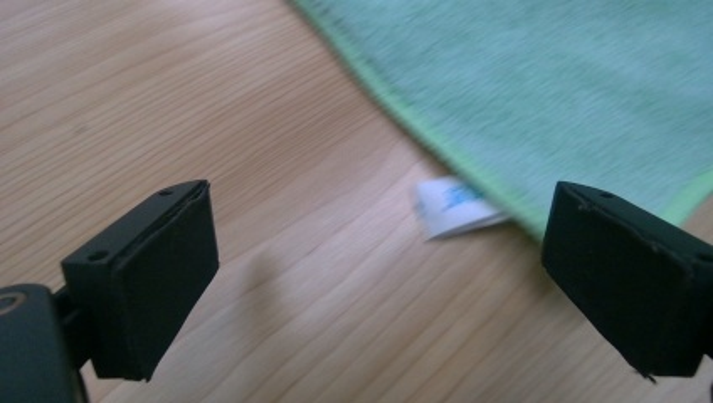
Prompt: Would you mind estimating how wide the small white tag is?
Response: Approximately 2.3 centimetres.

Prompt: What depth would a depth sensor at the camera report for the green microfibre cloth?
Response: The depth is 14.3 centimetres.

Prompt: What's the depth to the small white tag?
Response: It's about 12.3 centimetres away.

